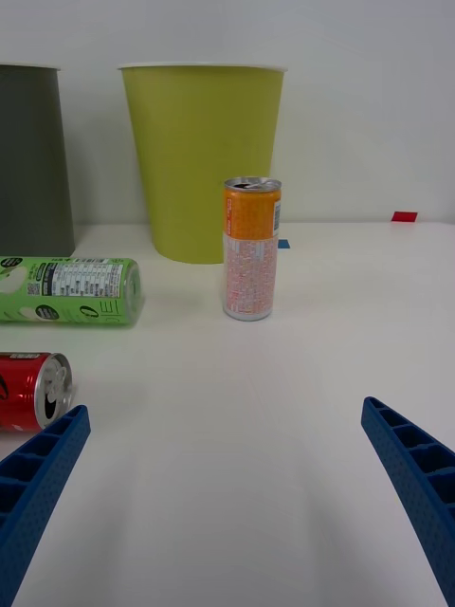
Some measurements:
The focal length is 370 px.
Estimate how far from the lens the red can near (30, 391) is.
The z-distance from the camera to the red can near (30, 391) is 22.9 cm.
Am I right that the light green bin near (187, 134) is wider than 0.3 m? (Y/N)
N
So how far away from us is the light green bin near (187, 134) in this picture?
The z-distance from the camera to the light green bin near (187, 134) is 40.8 cm.
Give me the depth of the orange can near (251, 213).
The range from the camera to the orange can near (251, 213) is 31.9 cm.
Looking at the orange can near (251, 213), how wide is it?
From the image, the width of the orange can near (251, 213) is estimated at 5.0 cm.
